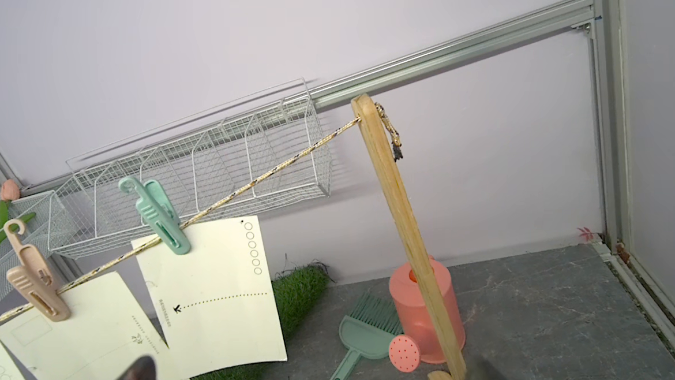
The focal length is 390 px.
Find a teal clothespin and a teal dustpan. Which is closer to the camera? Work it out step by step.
Teal clothespin: pixel (155, 207), depth ≈ 28.0 cm
Teal dustpan: pixel (370, 327), depth ≈ 70.5 cm
Compare the depths: 28.0 < 70.5
Answer: teal clothespin
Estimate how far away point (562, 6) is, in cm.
54.6
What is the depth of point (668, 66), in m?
0.46
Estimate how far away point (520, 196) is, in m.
0.68
